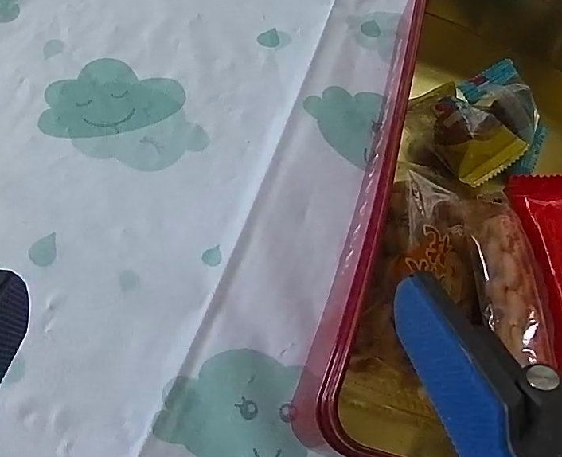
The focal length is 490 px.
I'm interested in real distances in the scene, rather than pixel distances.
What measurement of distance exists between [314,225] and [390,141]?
5.1 centimetres

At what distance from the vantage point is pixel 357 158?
21.3cm

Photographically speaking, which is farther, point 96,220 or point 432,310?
point 96,220

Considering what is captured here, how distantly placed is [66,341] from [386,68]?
195 millimetres

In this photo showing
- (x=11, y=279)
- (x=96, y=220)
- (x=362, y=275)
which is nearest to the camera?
(x=11, y=279)

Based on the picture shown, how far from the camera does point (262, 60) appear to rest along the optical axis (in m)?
0.23

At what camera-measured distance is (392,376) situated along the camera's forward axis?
16.3 cm

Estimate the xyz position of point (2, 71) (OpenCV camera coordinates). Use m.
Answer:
(-0.137, -0.074, 0.204)

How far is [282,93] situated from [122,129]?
75 mm

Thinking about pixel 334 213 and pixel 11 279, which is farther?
pixel 334 213

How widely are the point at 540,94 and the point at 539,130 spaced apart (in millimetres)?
42

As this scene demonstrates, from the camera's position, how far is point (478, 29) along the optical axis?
0.25 metres

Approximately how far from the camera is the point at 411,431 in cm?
16.6

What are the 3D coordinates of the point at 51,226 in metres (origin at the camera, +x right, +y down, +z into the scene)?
(-0.090, 0.001, 0.179)

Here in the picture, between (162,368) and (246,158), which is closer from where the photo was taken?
(162,368)

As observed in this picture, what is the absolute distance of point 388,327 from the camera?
0.16m

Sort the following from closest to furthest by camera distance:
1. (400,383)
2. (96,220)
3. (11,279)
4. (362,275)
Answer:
(11,279), (362,275), (400,383), (96,220)

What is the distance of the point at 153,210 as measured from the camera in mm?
189

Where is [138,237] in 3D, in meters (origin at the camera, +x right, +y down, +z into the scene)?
(-0.055, 0.004, 0.184)

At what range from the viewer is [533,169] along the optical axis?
0.22 metres

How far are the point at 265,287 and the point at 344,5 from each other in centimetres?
16.6

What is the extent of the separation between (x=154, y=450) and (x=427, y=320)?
10.6 cm

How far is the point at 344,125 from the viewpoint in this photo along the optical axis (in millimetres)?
219
